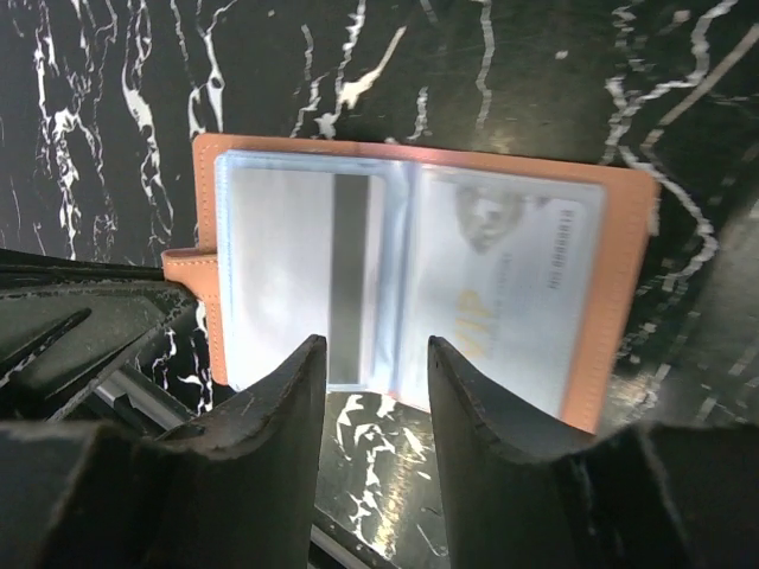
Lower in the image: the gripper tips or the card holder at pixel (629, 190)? The gripper tips
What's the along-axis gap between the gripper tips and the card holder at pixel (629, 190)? 0.025 meters
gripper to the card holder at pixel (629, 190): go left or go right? Right
